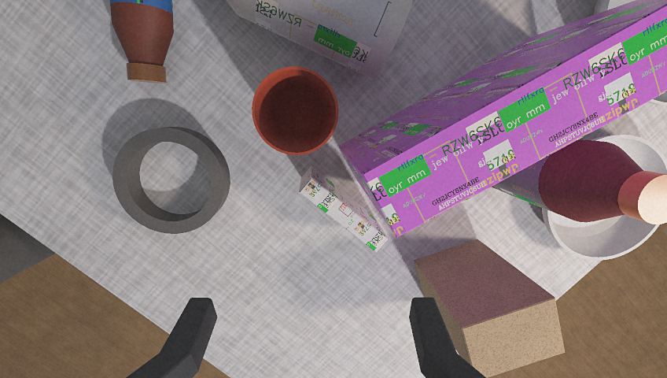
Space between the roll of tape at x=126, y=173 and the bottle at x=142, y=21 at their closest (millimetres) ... 39
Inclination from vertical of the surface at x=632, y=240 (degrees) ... 12
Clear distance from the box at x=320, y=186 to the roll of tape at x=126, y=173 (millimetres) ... 72
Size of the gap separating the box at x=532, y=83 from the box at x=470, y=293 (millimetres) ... 109
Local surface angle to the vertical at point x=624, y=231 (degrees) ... 37
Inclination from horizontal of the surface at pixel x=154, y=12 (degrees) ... 46
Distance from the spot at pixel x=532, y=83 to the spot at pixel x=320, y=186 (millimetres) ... 163
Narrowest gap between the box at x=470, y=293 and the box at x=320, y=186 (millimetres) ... 67
